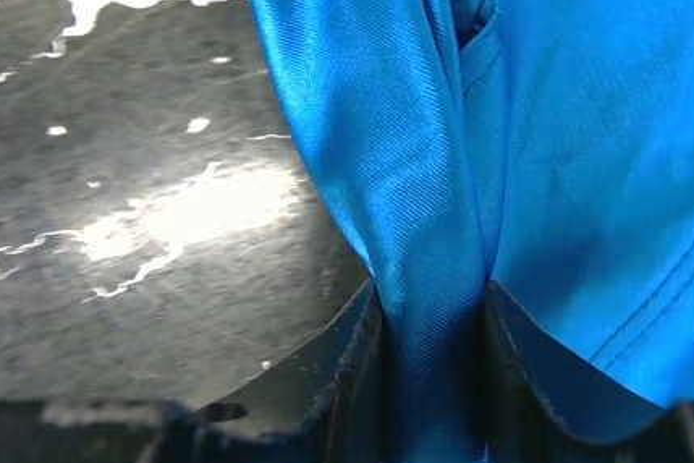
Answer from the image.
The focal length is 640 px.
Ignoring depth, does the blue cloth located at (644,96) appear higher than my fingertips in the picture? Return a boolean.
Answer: true
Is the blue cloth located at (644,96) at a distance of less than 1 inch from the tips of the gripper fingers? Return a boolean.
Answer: false
